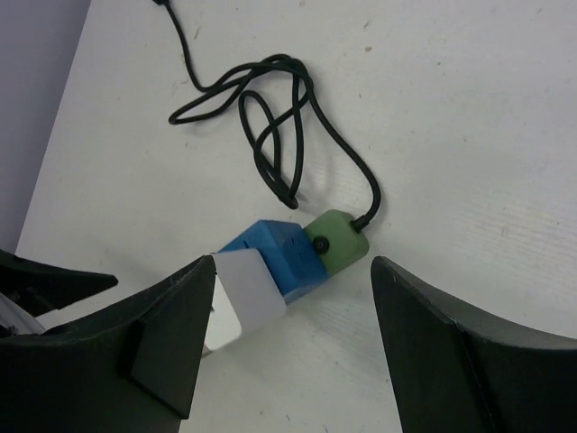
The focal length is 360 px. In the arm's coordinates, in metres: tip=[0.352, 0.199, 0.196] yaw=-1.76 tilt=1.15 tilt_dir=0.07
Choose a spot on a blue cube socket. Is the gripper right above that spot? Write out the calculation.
Blue cube socket: at (297, 270)
Spot straight below the gripper: (401, 280)
Error right in the image ≈ -0.057 m
Error up in the image ≈ 0.006 m
Image right, in the arm's axes = (cos(yaw), sin(yaw)) = (cos(-1.76), sin(-1.76)) = (-0.188, -0.982)
Image up, in the arm's axes = (-sin(yaw), cos(yaw)) = (0.982, -0.188)
Move = error right * image right + error up * image up = -0.057 * (-0.188, -0.982) + 0.006 * (0.982, -0.188) = (0.017, 0.055) m
Goal = tip + move = (0.352, 0.199) + (0.017, 0.055) = (0.369, 0.254) m
Distance to move = sqrt(0.017^2 + 0.055^2) = 0.058 m
Lined up (within 0.02 m)? 0.058 >= 0.02, so no
